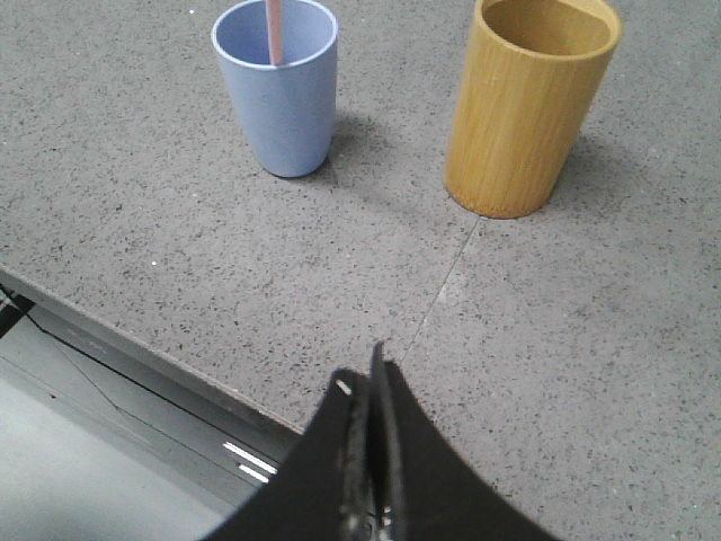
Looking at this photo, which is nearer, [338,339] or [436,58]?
[338,339]

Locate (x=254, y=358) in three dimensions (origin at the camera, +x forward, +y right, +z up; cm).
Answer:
(33.2, -6.1, -6.1)

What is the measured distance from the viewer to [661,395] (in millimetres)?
319

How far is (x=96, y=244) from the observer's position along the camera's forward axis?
38.2cm

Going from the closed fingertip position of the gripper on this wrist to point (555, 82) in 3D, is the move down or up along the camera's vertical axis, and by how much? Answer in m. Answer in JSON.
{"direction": "up", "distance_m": 0.126}

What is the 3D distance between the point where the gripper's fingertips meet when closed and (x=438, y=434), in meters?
0.032

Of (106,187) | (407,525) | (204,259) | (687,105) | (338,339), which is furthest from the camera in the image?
(687,105)

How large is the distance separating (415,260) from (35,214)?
0.887 feet

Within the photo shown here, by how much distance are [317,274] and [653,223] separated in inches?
9.44

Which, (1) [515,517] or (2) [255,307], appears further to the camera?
(2) [255,307]

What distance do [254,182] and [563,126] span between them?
219 millimetres

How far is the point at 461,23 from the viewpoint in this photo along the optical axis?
54.2 centimetres

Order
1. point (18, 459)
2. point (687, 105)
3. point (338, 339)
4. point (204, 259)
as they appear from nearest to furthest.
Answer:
point (338, 339)
point (204, 259)
point (687, 105)
point (18, 459)

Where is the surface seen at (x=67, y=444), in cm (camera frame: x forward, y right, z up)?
(108.5, -56.2, -36.3)

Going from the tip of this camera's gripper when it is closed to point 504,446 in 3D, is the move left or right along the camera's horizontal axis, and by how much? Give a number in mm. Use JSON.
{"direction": "right", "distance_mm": 76}

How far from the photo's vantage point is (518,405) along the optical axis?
31.5cm

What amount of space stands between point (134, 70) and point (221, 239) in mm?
217

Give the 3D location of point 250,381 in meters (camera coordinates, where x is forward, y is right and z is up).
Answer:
(0.323, -0.062, -0.072)

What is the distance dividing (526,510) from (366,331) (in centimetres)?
12.9

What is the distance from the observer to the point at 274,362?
33.0 centimetres

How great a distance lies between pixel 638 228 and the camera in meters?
0.391

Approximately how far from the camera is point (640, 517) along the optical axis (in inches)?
11.04

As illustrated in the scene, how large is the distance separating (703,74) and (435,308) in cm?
35.3

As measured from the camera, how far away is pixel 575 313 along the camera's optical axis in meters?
0.350

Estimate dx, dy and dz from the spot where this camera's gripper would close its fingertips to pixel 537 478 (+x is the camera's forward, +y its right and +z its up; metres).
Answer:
(0.175, 0.091, -0.083)

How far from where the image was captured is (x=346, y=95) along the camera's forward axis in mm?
477

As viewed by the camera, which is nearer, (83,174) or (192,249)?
(192,249)
